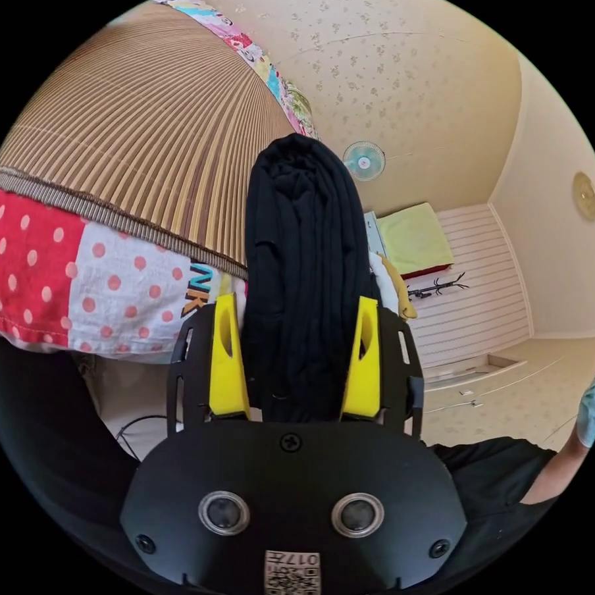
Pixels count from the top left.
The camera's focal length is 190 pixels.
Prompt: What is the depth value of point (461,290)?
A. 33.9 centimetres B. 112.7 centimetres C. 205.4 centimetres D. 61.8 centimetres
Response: C

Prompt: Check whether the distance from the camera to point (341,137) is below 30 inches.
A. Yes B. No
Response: B

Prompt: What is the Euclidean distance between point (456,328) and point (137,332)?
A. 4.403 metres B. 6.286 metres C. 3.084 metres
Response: C

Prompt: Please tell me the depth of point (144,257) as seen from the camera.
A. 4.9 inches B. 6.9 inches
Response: A

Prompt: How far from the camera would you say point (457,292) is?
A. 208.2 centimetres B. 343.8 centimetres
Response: A

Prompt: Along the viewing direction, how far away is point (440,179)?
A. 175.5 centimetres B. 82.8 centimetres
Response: A

